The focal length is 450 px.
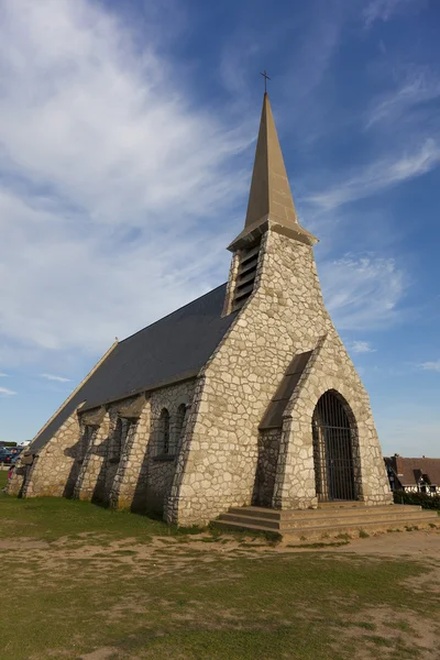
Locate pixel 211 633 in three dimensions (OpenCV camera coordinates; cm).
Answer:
(-9, 342, 508)

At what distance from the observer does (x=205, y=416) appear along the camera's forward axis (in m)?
13.3

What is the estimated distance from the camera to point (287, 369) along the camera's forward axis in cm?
1573

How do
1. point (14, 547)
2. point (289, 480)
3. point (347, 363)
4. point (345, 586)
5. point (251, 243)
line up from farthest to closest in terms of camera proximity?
1. point (251, 243)
2. point (347, 363)
3. point (289, 480)
4. point (14, 547)
5. point (345, 586)

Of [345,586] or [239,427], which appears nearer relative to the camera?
[345,586]

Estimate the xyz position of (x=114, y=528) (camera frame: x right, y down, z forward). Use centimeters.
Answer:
(-297, 562, 1275)

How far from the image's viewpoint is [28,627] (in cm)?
527

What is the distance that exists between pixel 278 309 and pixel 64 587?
1130 cm

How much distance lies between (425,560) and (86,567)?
6.81 m

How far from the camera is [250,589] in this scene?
684 centimetres

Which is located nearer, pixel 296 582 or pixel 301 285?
pixel 296 582

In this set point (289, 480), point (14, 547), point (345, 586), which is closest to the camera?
point (345, 586)

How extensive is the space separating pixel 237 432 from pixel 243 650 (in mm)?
9302

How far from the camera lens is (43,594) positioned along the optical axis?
21.9 feet

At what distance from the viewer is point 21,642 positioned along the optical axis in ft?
15.9

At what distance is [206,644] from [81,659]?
1260 mm

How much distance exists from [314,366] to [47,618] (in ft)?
34.2

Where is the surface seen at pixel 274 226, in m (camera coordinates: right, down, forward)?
(2.11, -4.02, 17.44)

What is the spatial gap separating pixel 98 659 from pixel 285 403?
10.5 metres

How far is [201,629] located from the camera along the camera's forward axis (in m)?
5.18

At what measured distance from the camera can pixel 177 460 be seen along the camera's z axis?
13156mm

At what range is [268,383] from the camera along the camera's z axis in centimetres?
1512

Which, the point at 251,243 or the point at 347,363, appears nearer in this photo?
the point at 347,363
